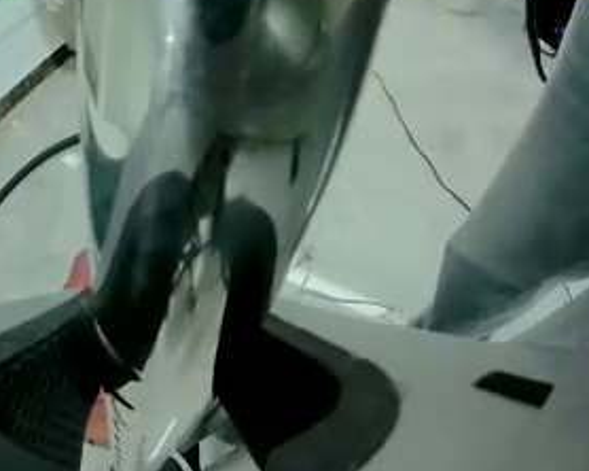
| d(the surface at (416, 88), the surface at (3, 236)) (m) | 1.478 |
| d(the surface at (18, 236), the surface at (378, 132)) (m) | 1.179 |
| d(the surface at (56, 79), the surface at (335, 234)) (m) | 1.387 |
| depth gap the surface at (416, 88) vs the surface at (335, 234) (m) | 0.220 |
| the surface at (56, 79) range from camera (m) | 1.081 |
